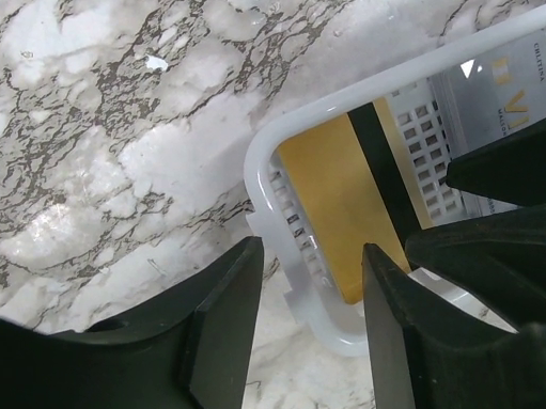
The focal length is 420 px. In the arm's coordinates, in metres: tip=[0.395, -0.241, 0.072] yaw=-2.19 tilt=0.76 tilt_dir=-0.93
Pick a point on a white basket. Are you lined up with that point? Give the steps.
White basket: pixel (277, 220)
Going straight down, the gripper lands at: (299, 243)
Offset right in the picture ≈ -0.008 m
Offset up in the picture ≈ 0.010 m
Picture right, in the arm's axes = (cos(yaw), sin(yaw)) = (cos(-2.19), sin(-2.19)) = (-0.580, -0.814)
Picture up, in the arm's axes = (-sin(yaw), cos(yaw)) = (0.814, -0.580)
Move = offset right × picture right + offset up × picture up = -0.008 × (-0.580, -0.814) + 0.010 × (0.814, -0.580) = (0.013, 0.001) m
Goal = tip + move = (0.395, -0.241) + (0.013, 0.001) = (0.408, -0.240) m
Distance to move = √(0.013² + 0.001²) = 0.013 m
Lined up (within 0.02 m)? 0.013 < 0.02, so yes
